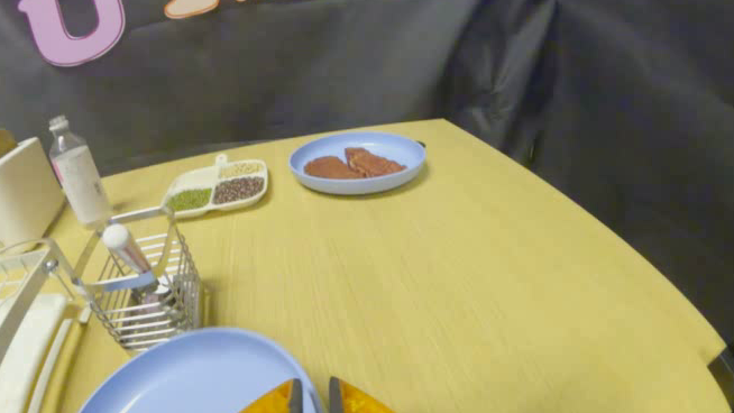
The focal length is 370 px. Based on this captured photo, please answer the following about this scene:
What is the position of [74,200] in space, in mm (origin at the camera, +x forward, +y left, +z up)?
(427, 435, 24)

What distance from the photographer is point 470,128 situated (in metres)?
0.862

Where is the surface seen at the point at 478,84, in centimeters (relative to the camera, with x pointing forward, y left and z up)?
(81.5, -27.3, 33.7)

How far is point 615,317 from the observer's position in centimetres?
27.4

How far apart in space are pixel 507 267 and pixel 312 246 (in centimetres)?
21.0

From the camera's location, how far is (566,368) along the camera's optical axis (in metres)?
0.236

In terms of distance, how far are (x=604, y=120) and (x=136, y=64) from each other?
1.104m

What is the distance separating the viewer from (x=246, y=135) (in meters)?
0.816

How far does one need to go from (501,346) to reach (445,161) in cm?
38.9

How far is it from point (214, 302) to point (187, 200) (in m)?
0.233

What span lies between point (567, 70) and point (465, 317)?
833mm

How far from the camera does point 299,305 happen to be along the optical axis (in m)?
0.319

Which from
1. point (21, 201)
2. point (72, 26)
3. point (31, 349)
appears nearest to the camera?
point (31, 349)

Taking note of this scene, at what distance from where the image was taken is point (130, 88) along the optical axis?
2.256ft

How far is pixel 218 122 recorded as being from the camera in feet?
2.578

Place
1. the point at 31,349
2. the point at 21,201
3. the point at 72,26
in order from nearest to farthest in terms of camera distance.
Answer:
1. the point at 31,349
2. the point at 21,201
3. the point at 72,26

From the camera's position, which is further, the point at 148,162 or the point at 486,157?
the point at 148,162

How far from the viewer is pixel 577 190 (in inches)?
34.57

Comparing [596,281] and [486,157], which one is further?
[486,157]

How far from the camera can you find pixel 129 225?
462 mm

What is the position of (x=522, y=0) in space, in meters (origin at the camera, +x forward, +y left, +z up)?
(0.703, -0.398, 0.585)

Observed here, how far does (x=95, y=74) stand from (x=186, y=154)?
0.341 m

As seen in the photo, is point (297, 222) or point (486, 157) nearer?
point (297, 222)
